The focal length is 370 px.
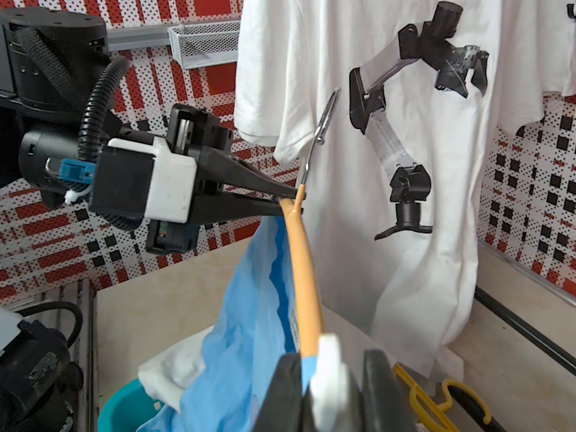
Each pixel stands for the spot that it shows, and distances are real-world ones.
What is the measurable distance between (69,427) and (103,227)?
13.96 inches

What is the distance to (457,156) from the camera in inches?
19.43

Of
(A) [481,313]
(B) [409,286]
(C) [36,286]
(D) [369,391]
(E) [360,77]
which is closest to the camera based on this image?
(D) [369,391]

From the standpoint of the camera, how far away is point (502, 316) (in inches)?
22.66

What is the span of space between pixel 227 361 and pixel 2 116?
0.978ft

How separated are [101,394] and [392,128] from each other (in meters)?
0.54

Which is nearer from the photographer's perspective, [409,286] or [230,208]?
[230,208]

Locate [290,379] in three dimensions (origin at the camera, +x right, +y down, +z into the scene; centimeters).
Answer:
(0.1, 3.4, 8.8)

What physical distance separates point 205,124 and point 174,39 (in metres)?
0.43

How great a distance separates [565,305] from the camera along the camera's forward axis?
0.60 meters

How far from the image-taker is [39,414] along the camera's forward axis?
49.9 cm

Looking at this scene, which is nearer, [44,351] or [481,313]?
[44,351]

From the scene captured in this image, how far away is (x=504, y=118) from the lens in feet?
1.71

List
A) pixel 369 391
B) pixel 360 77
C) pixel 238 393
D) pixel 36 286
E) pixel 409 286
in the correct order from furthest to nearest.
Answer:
pixel 36 286
pixel 409 286
pixel 360 77
pixel 238 393
pixel 369 391

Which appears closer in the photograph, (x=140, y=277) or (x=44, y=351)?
(x=44, y=351)

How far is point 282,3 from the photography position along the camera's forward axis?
1.301 ft

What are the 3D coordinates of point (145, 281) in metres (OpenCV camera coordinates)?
(-0.277, 0.116, 0.793)

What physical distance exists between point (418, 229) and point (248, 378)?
295 millimetres

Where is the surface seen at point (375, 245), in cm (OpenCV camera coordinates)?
(13.5, 4.0, 55.6)

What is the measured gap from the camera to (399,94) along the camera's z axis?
47.3 cm

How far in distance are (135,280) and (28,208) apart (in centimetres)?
22.1

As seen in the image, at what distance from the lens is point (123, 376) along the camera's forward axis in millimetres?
614

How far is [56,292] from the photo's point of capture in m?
0.79
